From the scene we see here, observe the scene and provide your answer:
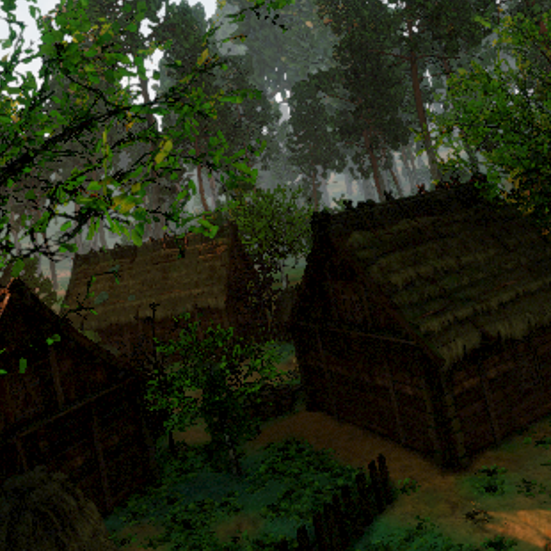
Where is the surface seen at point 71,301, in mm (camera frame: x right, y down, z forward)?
(-14264, 1496, 40276)

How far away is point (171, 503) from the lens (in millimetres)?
19753

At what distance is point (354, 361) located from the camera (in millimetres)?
21546

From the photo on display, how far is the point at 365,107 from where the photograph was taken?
214 feet

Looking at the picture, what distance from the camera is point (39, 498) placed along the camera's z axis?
14145mm

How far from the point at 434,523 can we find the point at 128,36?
212 ft

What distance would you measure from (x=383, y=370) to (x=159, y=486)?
865 centimetres

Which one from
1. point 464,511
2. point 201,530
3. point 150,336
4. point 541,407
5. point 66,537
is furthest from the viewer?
point 150,336

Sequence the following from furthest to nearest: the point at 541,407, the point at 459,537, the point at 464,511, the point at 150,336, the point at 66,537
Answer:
the point at 150,336 → the point at 541,407 → the point at 464,511 → the point at 459,537 → the point at 66,537

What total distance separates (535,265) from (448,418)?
712cm

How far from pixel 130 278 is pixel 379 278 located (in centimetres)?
2479

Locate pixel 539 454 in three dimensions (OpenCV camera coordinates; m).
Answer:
(7.63, 4.95, 17.97)

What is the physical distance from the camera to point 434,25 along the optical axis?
6124cm

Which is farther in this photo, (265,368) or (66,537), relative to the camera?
(265,368)

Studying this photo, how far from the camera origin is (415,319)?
18216 mm

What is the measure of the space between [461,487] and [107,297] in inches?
1107

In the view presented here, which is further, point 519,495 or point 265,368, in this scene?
point 265,368

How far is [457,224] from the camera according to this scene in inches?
855

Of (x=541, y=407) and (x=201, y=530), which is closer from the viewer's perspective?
(x=201, y=530)

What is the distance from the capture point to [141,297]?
3866 cm

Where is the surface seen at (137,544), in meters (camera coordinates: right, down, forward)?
(-3.87, 7.24, 17.32)

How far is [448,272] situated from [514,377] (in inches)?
150

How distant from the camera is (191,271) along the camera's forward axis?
38.8m
